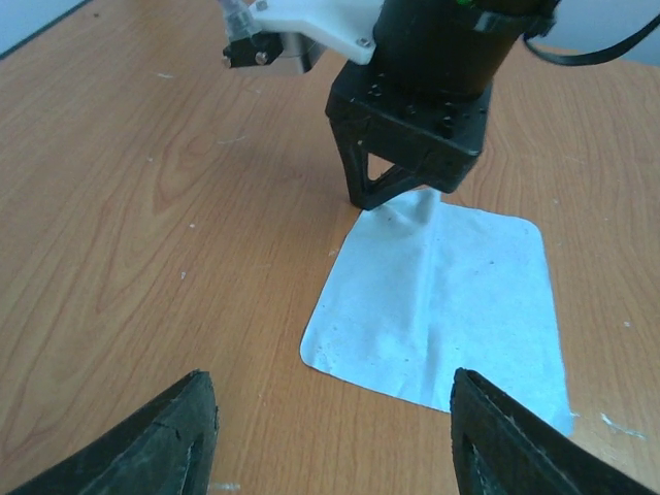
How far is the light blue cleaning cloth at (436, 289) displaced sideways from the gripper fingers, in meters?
right 0.06
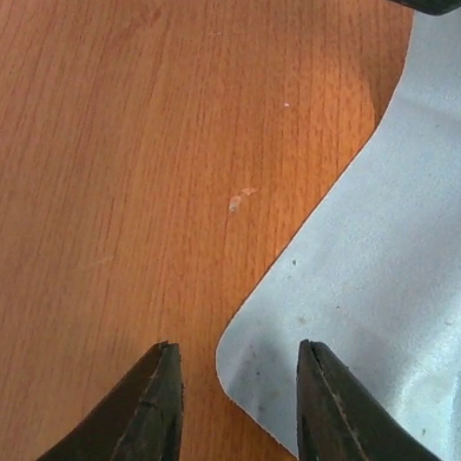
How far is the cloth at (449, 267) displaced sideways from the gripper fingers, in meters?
right 0.05
